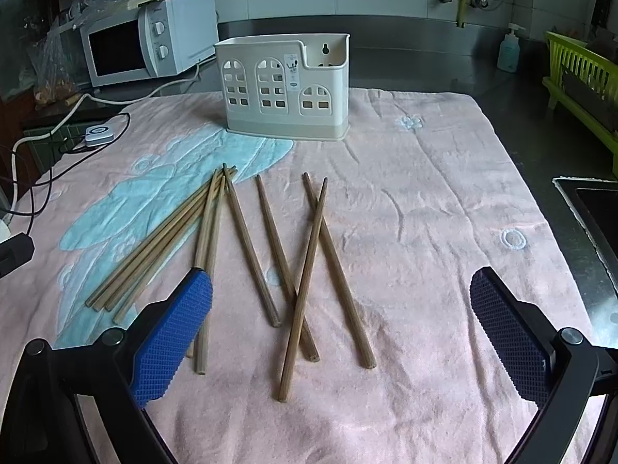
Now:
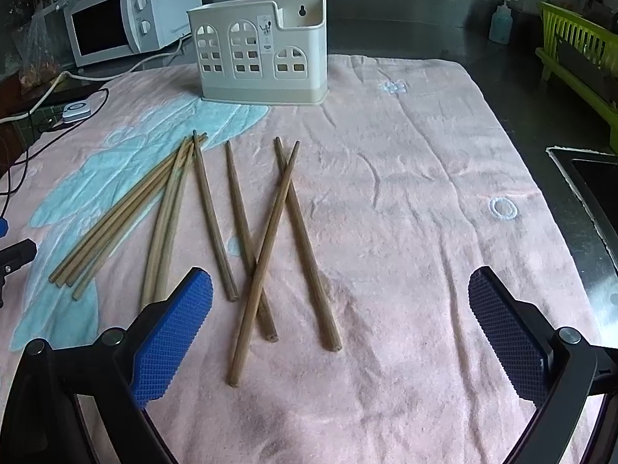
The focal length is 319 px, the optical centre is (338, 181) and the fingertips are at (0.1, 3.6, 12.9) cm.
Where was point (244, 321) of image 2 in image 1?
[290, 345]
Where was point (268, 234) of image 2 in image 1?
[306, 266]
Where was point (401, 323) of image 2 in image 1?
[426, 343]
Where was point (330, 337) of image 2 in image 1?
[366, 356]
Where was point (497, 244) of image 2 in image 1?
[509, 273]
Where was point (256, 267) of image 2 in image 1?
[297, 297]
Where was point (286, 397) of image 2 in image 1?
[330, 409]
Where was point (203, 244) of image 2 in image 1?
[243, 274]
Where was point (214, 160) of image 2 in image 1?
[246, 194]
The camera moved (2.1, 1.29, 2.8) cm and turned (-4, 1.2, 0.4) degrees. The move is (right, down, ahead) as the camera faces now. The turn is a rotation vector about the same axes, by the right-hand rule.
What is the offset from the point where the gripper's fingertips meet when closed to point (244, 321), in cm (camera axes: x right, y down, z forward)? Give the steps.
In image 1: (290, 345)
Lens distortion: too large to triangulate
Estimated depth ≈ 17.6 cm
Right of the camera ≈ -5.7 cm
Down from the camera ≈ 8.6 cm
Offset = (right, down, depth) − fingertips = (-5.7, 8.6, 17.6) − (0.1, 3.6, 12.9) = (-5.8, 5.0, 4.7) cm
Between the fingers? no
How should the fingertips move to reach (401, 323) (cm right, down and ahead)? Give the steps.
In image 1: (426, 343)
Lens distortion: too large to triangulate
Estimated depth ≈ 18.6 cm
Right of the camera ≈ 4.0 cm
Down from the camera ≈ 9.1 cm
Offset = (right, down, depth) − fingertips = (4.0, 9.1, 18.6) − (0.1, 3.6, 12.9) = (3.9, 5.5, 5.7) cm
Between the fingers? no
